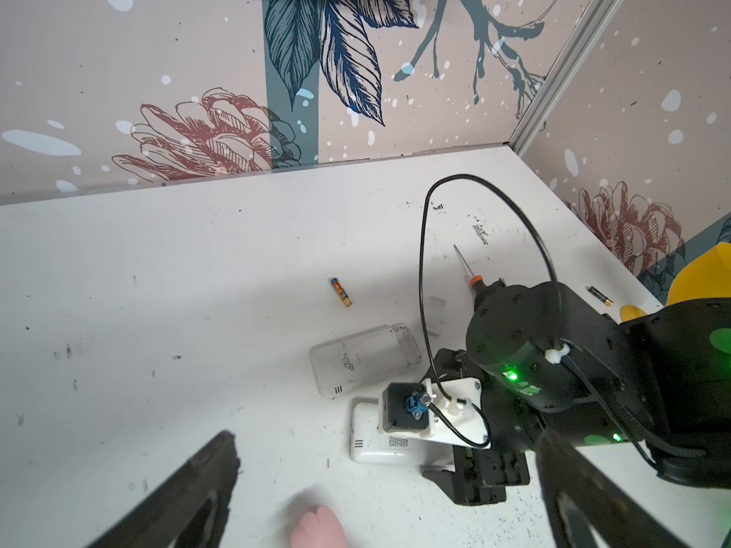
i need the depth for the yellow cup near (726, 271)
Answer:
The estimated depth of the yellow cup near (726, 271) from the camera is 39.1cm.
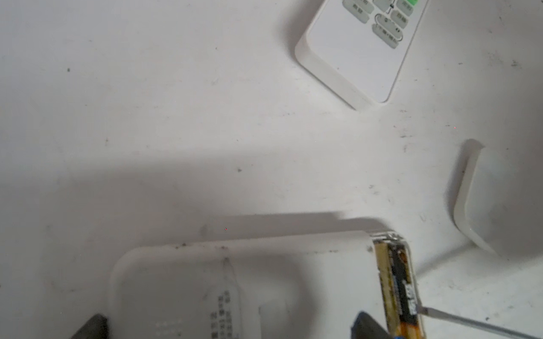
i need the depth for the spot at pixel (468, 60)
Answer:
The estimated depth of the spot at pixel (468, 60) from the camera is 21.4cm.
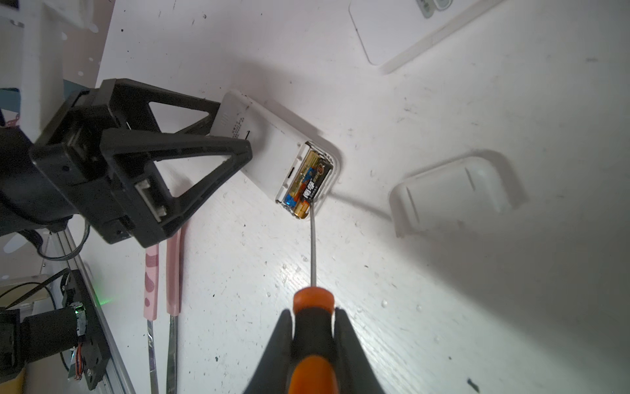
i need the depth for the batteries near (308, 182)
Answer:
The estimated depth of the batteries near (308, 182) from the camera is 15.9cm.
